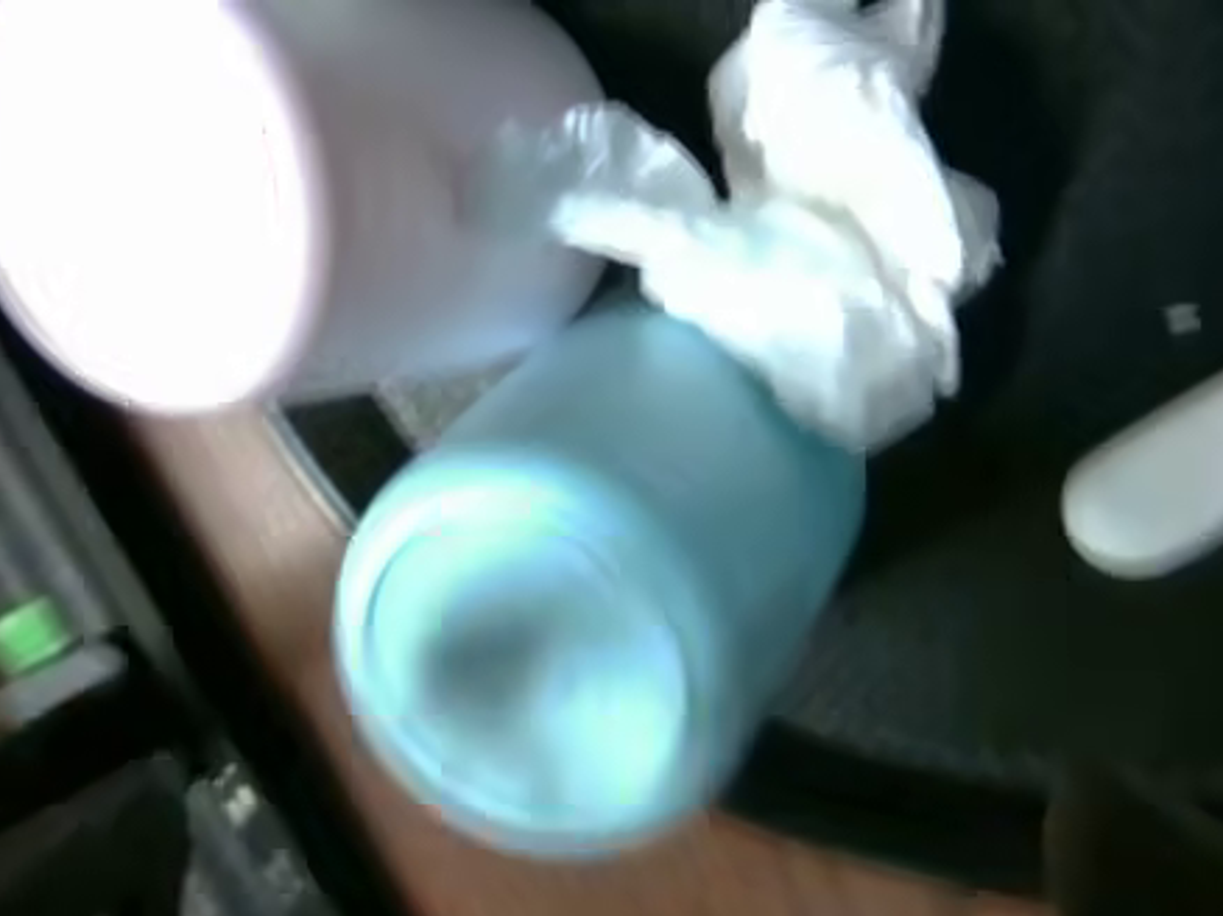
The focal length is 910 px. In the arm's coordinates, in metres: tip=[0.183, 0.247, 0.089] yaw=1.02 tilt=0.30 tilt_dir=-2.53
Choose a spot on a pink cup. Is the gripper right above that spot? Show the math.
Pink cup: pixel (146, 194)
Going straight down, the gripper lands at: (645, 751)
Offset right in the picture ≈ -0.061 m
Offset up in the picture ≈ 0.063 m
Picture right, in the arm's axes = (cos(yaw), sin(yaw)) = (cos(1.02), sin(1.02)) = (0.523, 0.852)
Picture up, in the arm's axes = (-sin(yaw), cos(yaw)) = (-0.852, 0.523)
Move = offset right × picture right + offset up × picture up = -0.061 × (0.523, 0.852) + 0.063 × (-0.852, 0.523) = (-0.086, -0.019) m
New position = tip + move = (0.183, 0.247) + (-0.086, -0.019) = (0.097, 0.228) m
Length of the move = √((-0.086)² + (-0.019)²) = 0.088 m
Lined up (within 0.02 m)? 0.088 ≥ 0.02, so no
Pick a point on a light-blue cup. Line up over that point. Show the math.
Light-blue cup: pixel (562, 615)
Going straight down, the gripper lands at: (645, 751)
Offset right in the picture ≈ -0.011 m
Offset up in the picture ≈ 0.016 m
Picture right, in the arm's axes = (cos(yaw), sin(yaw)) = (cos(1.02), sin(1.02)) = (0.523, 0.852)
Picture up, in the arm's axes = (-sin(yaw), cos(yaw)) = (-0.852, 0.523)
Move = offset right × picture right + offset up × picture up = -0.011 × (0.523, 0.852) + 0.016 × (-0.852, 0.523) = (-0.019, -0.001) m
New position = tip + move = (0.183, 0.247) + (-0.019, -0.001) = (0.164, 0.246) m
Length of the move = √((-0.019)² + (-0.001)²) = 0.019 m
Lined up before moving (within 0.02 m)? 0.019 < 0.02, so yes
